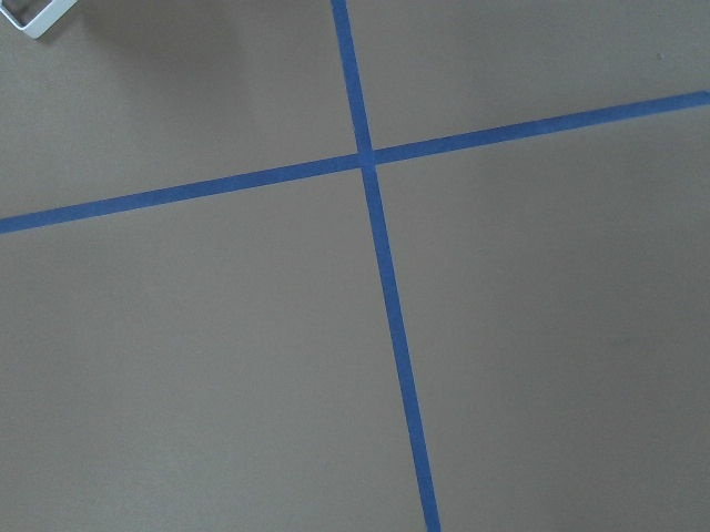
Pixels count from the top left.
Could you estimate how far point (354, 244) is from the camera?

34.5 cm

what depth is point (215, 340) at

34.7 cm

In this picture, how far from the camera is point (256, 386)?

34.8 cm

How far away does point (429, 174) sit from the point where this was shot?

34.3 cm

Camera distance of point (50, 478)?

35.0 cm

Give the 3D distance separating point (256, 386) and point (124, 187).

15.9 cm

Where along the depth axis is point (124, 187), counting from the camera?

34.3 cm

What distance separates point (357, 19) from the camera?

34.0 cm

